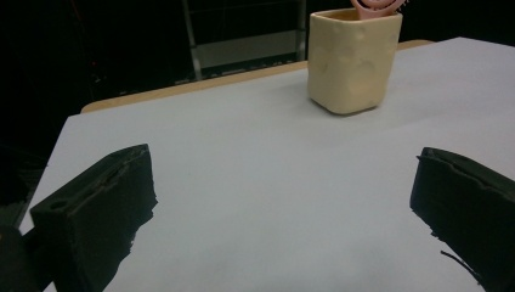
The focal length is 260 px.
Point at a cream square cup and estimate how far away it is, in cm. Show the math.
Position in the image: (352, 44)
Endpoints: (307, 59), (391, 64)
Size in pixels = sqrt((391 - 307)**2 + (64 - 59)**2) = 84 px
Physical size ~ 9.8 cm
Distance = focal length * physical size / size in pixels = 260 * 9.8 / 84 = 30.3 cm
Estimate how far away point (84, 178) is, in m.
0.068
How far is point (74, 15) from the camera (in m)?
1.439
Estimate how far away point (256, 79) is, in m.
0.456
